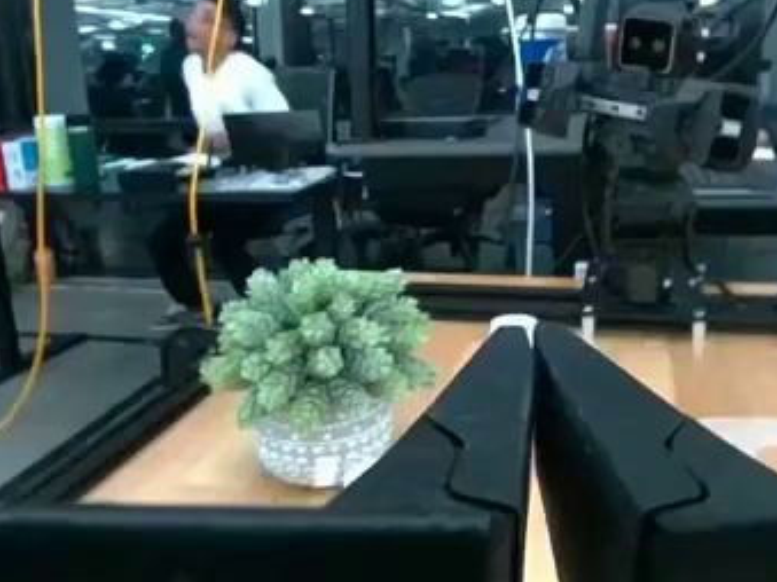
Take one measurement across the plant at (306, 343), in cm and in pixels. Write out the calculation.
Physical size ≈ 14.9 cm
Opposite edges: (202, 376), (419, 308)
Size in the image = sqrt((419 - 202)^2 + (376 - 308)^2) = 227 px
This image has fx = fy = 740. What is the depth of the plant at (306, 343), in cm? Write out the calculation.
Distance = focal length * physical size / size in the image = 740 * 14.9 / 227 = 48.6 cm
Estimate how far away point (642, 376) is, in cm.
65.9
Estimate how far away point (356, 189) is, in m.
1.302
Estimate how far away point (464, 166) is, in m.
1.207
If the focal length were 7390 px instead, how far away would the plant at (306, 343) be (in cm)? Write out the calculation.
Distance = focal length * physical size / size in the image = 7390 * 14.9 / 227 = 485.1 cm
